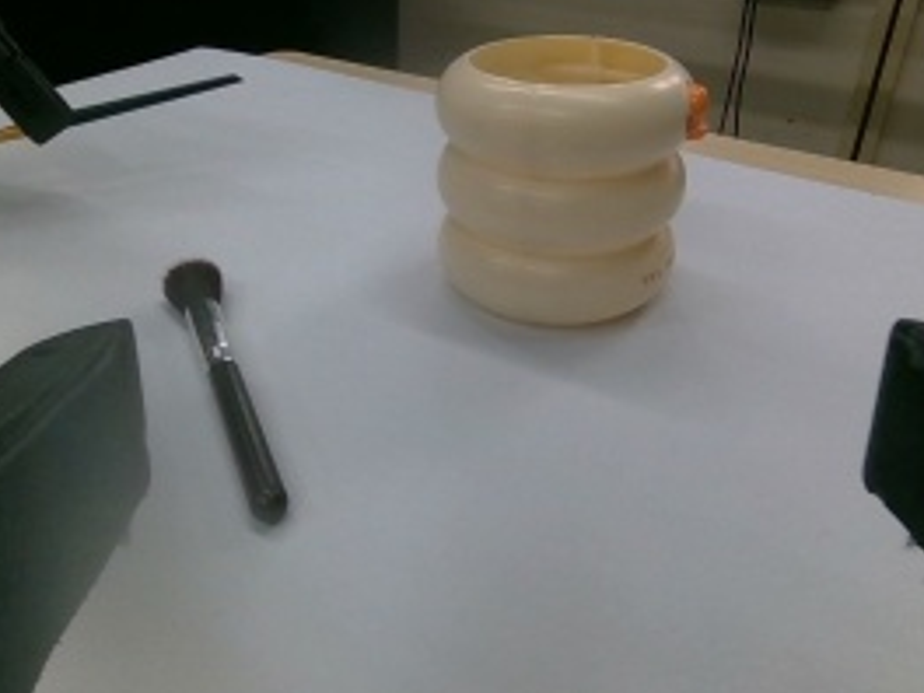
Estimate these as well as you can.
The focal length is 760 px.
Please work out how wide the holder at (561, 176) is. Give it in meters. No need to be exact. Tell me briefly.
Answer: To fit around the holder at (561, 176), the fingers should spread 0.10 meters.
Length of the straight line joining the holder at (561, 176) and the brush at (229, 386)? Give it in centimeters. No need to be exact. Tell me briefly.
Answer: The distance from the holder at (561, 176) to the brush at (229, 386) is 14 centimeters.
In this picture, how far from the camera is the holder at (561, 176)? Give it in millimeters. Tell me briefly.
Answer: The estimated depth of the holder at (561, 176) from the camera is 275 millimeters.
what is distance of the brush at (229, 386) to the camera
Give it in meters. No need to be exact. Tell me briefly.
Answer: Measured from the camera, the brush at (229, 386) is 0.27 meters away.
